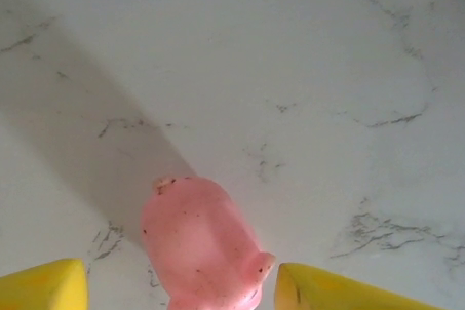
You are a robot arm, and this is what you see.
Query: I need to know whether the pink pig toy is less than 0.03 meters from the hand's fingertips. Write 1 for yes and 0 for no.
Result: 1
